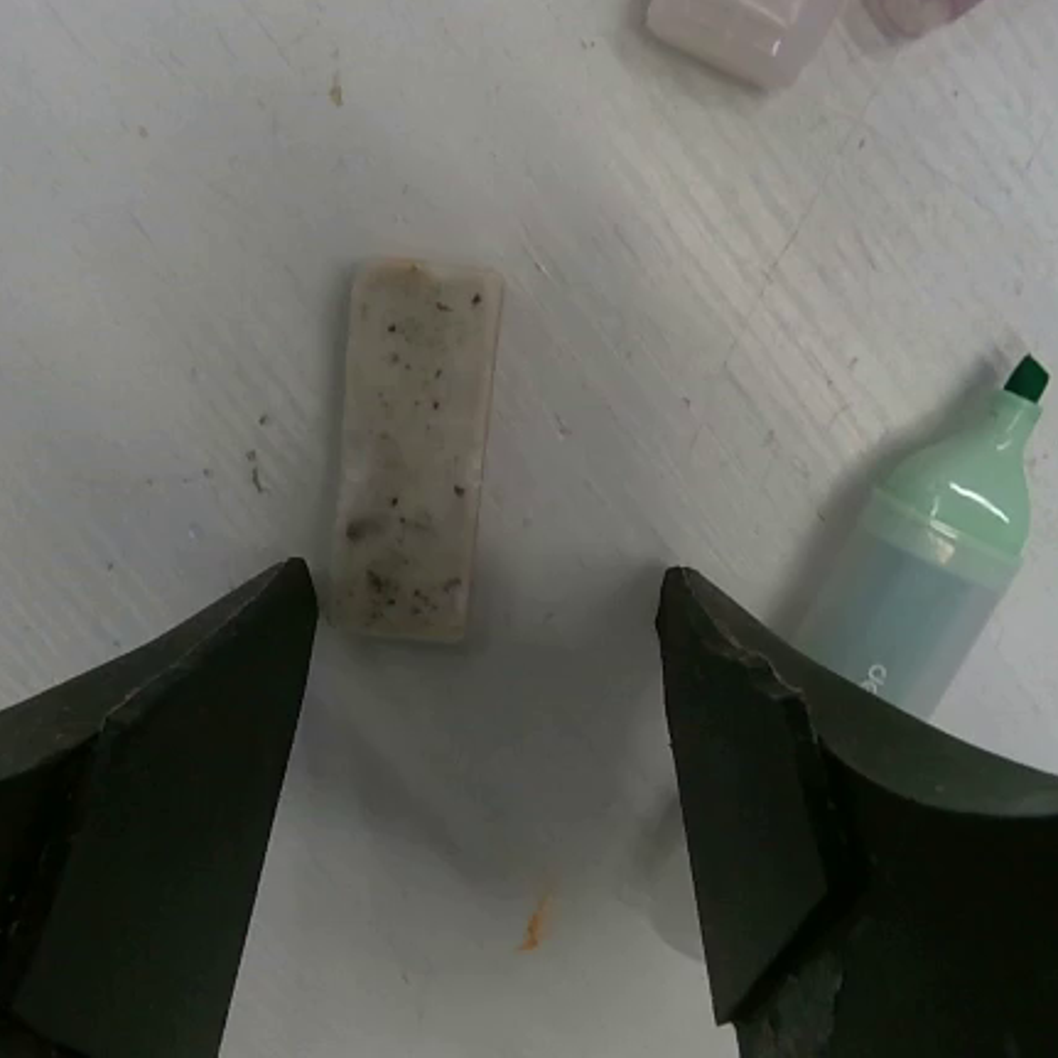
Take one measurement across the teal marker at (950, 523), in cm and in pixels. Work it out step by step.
Physical size ≈ 2.2 cm
Edges: (877, 483), (1019, 562)
Size in pixels = √((1019 - 877)² + (562 - 483)²) = 162 px
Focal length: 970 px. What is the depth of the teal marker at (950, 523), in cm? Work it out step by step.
Distance from the camera = focal length · physical size / size in pixels = 970 · 2.2 / 162 = 13.2 cm
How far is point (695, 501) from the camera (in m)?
0.15
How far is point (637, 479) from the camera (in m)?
0.15
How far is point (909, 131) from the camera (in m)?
0.13
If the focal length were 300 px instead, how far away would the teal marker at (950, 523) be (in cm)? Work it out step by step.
Distance from the camera = focal length · physical size / size in pixels = 300 · 2.2 / 162 = 4.1 cm
